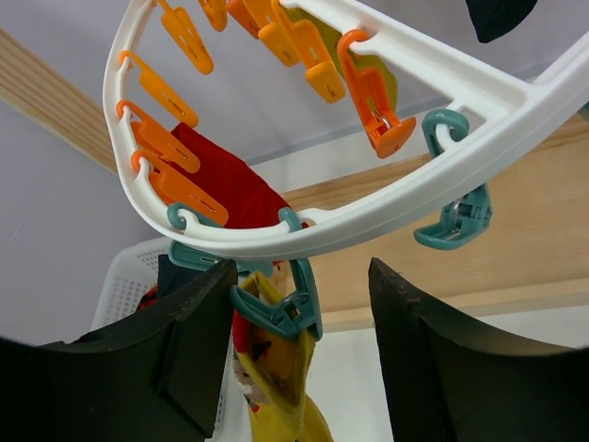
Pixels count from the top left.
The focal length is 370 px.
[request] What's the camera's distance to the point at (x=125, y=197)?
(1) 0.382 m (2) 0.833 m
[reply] 2
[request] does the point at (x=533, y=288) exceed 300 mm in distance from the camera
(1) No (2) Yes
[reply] 2
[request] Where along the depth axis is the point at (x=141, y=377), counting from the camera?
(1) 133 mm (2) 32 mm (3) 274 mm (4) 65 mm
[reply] 4
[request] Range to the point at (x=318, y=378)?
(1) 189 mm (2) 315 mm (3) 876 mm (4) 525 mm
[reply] 4
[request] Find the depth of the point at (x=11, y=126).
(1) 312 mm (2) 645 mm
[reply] 2
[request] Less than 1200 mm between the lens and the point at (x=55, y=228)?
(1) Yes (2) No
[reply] 1
